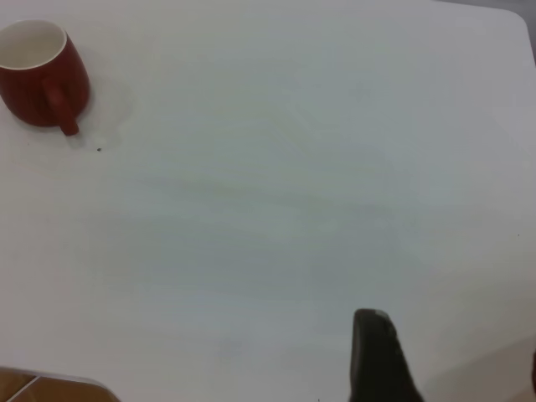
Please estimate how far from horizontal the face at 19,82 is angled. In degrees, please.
81
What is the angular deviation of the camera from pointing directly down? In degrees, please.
31
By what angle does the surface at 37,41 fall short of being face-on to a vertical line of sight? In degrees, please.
57
